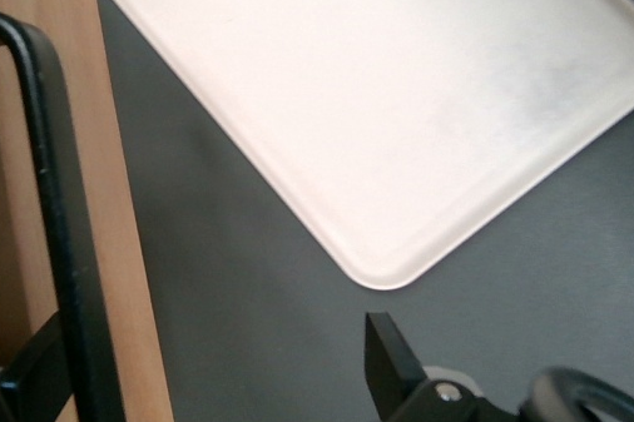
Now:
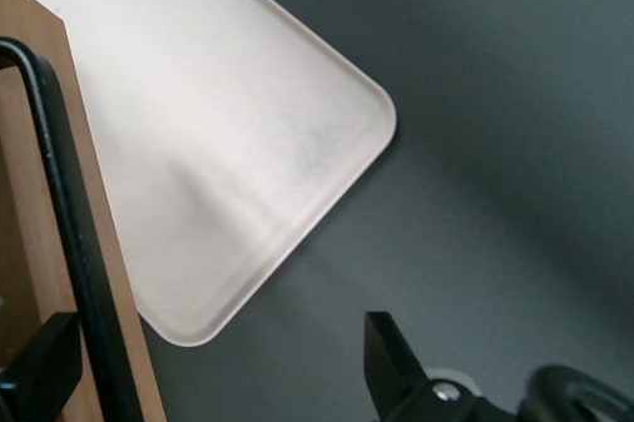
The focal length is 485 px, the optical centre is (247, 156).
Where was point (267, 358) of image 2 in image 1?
[462, 312]
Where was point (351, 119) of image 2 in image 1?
[602, 58]
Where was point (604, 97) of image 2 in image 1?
out of view
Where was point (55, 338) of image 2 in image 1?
on the gripper
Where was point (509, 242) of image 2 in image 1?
out of view
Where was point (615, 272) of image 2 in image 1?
out of view
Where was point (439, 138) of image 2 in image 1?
out of view
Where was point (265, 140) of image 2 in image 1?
[490, 74]
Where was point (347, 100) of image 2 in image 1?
[601, 36]
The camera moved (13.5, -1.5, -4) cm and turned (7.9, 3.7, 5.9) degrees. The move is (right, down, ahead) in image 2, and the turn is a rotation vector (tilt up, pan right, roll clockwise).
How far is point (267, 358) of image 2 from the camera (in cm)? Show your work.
Same point in image 1: (462, 312)
Lens distortion: small
Corrected for the turn = (462, 312) rotated by (-7.9, -3.7, -5.9) degrees = (454, 361)
Parallax in x = 454 - 267 = 187 px
Pixels from centre = 454 - 247 = 207 px
Depth = (focal length * move right - pixels from centre * move ahead) / parallax = (485 * 13.5 - 207 * (-4)) / 187 = (6547.5 - (-828)) / 187 = 7375.5 / 187 = 39.4 cm
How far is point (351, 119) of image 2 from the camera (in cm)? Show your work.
Same point in image 1: (602, 58)
Lens distortion: small
Corrected for the turn = (602, 58) rotated by (-7.9, -3.7, -5.9) degrees = (541, 97)
Parallax in x = 541 - 351 = 190 px
Pixels from centre = 541 - 247 = 294 px
Depth = (focal length * move right - pixels from centre * move ahead) / parallax = (485 * 13.5 - 294 * (-4)) / 190 = (6547.5 - (-1176)) / 190 = 7723.5 / 190 = 40.6 cm
